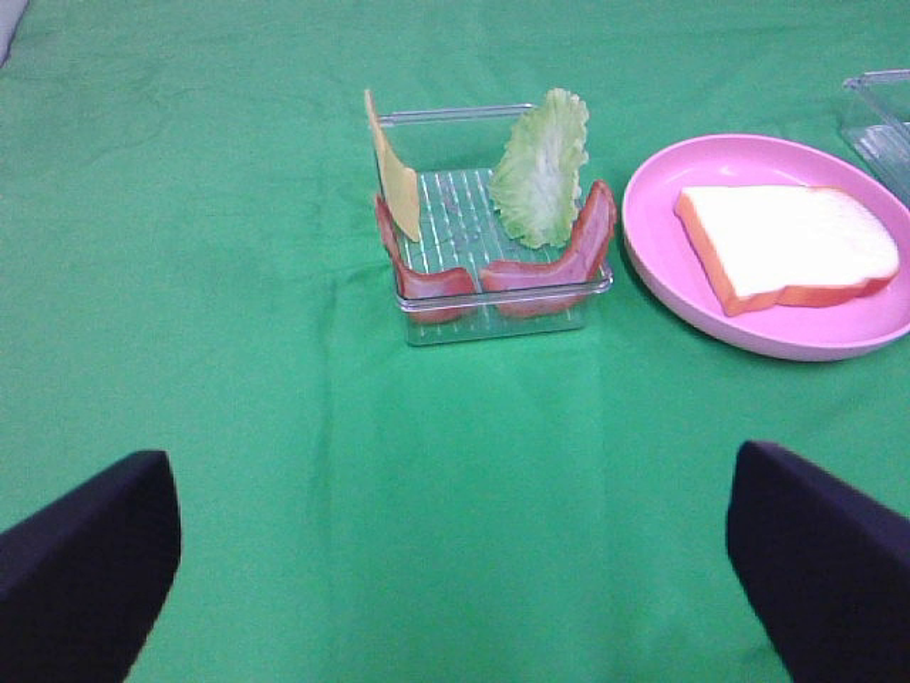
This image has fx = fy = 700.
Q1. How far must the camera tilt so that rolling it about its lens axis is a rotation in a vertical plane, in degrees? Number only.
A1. 53

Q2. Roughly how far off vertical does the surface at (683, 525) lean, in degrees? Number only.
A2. 90

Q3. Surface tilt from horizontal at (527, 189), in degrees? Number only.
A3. 68

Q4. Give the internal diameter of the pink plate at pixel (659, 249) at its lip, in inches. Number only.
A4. 7.7

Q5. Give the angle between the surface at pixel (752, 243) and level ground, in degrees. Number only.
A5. 0

